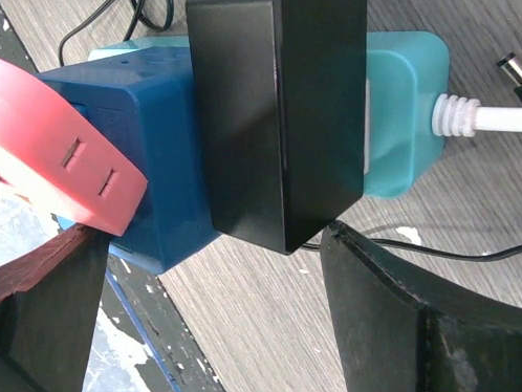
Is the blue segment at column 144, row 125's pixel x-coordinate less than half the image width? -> yes
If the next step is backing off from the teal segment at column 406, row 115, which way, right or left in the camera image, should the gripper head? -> left
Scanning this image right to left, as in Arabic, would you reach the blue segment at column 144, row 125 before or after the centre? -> after
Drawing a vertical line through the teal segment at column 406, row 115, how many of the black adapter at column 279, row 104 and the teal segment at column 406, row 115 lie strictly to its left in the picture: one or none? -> one
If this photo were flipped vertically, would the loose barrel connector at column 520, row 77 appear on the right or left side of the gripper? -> right
